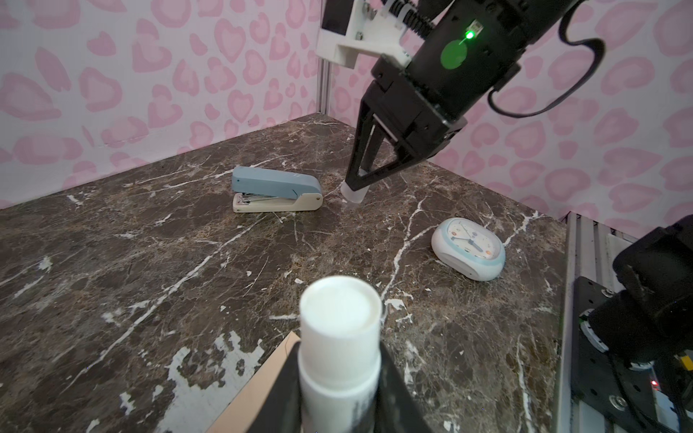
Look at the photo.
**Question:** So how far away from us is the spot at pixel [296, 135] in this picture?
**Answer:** Approx. 0.648 meters

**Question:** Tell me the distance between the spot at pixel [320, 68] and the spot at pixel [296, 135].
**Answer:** Approx. 0.259 meters

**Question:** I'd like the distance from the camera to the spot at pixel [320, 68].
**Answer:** Approx. 0.755 meters

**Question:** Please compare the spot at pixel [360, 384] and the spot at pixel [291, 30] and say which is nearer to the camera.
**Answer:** The spot at pixel [360, 384]

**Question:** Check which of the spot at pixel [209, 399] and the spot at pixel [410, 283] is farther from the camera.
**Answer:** The spot at pixel [410, 283]

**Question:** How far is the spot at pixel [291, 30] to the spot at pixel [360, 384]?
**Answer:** Approx. 0.767 meters

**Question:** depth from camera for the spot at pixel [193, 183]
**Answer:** Approx. 0.455 meters

